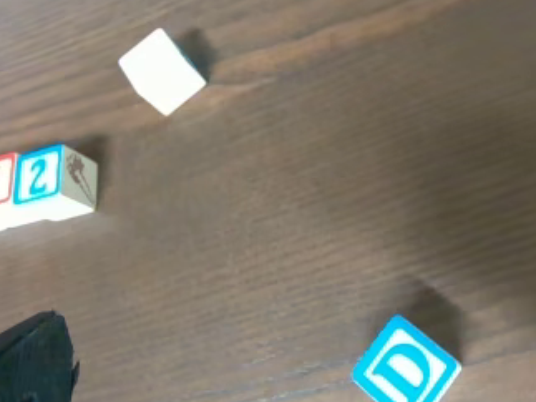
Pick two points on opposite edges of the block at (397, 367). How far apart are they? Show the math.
Physical size ≈ 3.0 cm
Opposite edges: (372, 347), (438, 400)
Size in the image = sqrt((438 - 372)^2 + (400 - 347)^2) = 85 px
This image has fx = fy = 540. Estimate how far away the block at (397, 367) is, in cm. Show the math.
Depth = focal length * physical size / size in the image = 540 * 3.0 / 85 = 19.1 cm
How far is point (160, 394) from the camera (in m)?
0.252
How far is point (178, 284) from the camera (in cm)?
27.0
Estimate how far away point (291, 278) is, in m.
0.255
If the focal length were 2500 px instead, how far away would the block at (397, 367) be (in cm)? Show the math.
Depth = focal length * physical size / size in the image = 2500 * 3.0 / 85 = 88.2 cm
